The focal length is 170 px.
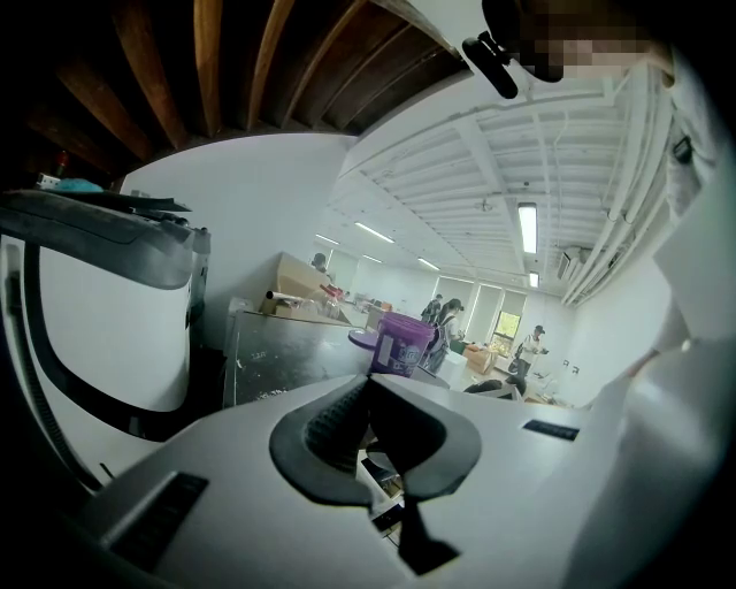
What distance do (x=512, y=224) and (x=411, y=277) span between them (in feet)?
10.61

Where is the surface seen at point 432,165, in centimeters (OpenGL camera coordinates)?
(76.6, 149.7, -170.6)

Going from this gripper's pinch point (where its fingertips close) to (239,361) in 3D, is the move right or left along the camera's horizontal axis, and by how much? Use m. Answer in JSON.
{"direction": "left", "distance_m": 0.272}

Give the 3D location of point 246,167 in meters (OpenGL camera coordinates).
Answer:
(-0.950, 0.982, -1.025)

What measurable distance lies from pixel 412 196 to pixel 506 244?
6.961 feet

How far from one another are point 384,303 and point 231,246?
4.40 m

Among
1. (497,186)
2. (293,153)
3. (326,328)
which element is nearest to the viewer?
(326,328)

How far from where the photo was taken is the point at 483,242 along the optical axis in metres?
3.16

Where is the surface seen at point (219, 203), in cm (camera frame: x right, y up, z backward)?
(-113.2, 68.0, -99.7)

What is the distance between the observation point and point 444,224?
3147mm

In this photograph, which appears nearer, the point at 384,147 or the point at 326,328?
the point at 326,328

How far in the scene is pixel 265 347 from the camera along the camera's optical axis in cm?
39.3

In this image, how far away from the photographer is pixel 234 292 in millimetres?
1270

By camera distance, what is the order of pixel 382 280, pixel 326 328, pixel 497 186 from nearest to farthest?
1. pixel 326 328
2. pixel 497 186
3. pixel 382 280

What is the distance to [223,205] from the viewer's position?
1.02 metres

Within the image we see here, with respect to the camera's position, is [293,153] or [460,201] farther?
[460,201]

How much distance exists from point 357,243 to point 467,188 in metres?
3.68

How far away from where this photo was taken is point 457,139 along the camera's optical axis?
1.23 meters

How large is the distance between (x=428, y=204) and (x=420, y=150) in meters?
1.18

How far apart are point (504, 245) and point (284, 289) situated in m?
3.89

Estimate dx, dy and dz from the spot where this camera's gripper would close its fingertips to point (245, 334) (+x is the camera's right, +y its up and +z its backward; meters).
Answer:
(-0.344, -0.063, -0.305)

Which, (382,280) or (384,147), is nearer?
(384,147)

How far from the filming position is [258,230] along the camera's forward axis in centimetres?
125.7

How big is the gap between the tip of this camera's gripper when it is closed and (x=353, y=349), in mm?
508

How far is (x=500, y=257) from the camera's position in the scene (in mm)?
3501

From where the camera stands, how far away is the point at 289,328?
22.54 inches

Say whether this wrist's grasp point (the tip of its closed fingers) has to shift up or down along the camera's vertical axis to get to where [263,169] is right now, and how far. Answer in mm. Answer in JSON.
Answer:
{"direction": "up", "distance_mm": 1048}
